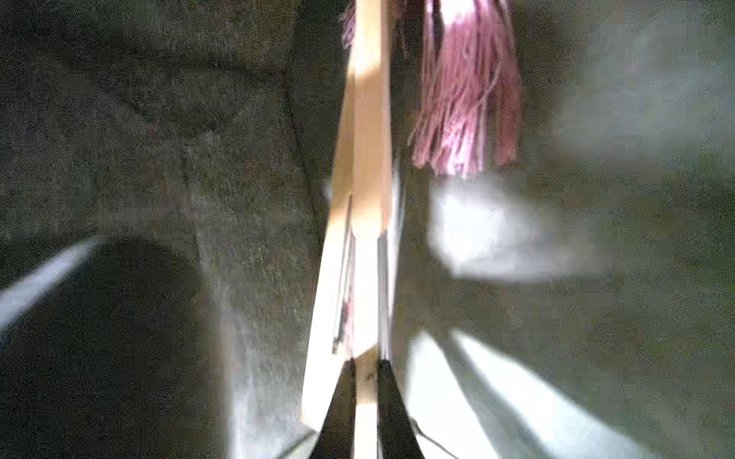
### Up or down in the image to point at the folding fan at pixel x=357, y=238?
up

